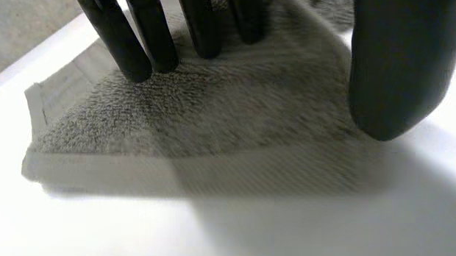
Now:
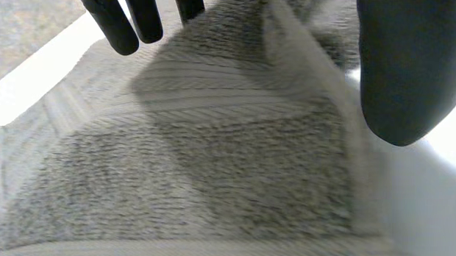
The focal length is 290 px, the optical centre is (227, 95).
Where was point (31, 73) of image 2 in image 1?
[57, 47]
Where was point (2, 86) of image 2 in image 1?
[29, 58]
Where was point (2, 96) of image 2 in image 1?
[29, 66]
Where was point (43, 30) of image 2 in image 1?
[68, 8]
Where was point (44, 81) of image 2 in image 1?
[70, 53]
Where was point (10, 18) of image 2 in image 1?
out of view
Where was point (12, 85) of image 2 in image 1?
[38, 57]
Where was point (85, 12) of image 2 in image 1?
out of view
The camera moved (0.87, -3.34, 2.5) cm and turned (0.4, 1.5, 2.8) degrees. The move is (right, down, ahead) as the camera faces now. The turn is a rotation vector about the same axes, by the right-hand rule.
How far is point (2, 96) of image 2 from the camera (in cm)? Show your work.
In image 1: (29, 66)
Lens distortion: small
With the camera's turn undone = (29, 66) rotated by (-0.4, -1.5, -2.8) degrees = (17, 78)
Shift in y = 78 - 96 = -18 px
Pixels from centre = 78 - 95 = -17 px
Depth = (focal length * move down - pixels from centre * move ahead) / shift = (290 * (-3.34) - (-17) * 2.5) / (-18) = (-968.6 - (-42.5)) / (-18) = -926.1 / (-18) = 51.5 cm
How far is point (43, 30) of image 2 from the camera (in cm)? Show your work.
In image 1: (68, 8)
Lens distortion: small
With the camera's turn undone = (68, 8) rotated by (-0.4, -1.5, -2.8) degrees = (54, 17)
Shift in y = 17 - 30 = -13 px
Pixels from centre = 17 - 95 = -78 px
Depth = (focal length * move down - pixels from centre * move ahead) / shift = (290 * (-3.34) - (-78) * 2.5) / (-13) = (-968.6 - (-195)) / (-13) = -773.6 / (-13) = 59.5 cm
